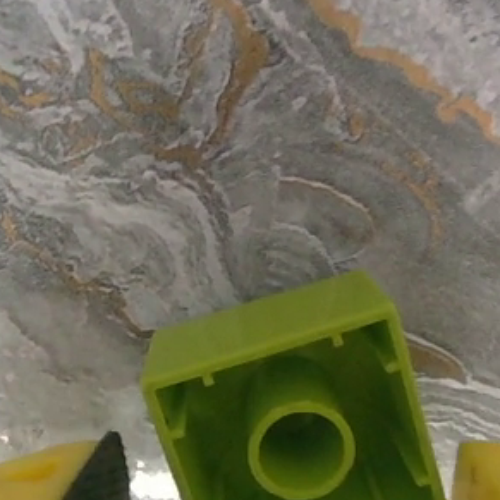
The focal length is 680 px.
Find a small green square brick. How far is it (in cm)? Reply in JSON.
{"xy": [284, 402], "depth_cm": 8.3}
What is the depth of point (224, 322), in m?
0.094
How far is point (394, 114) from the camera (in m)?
0.099
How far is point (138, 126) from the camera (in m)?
0.097
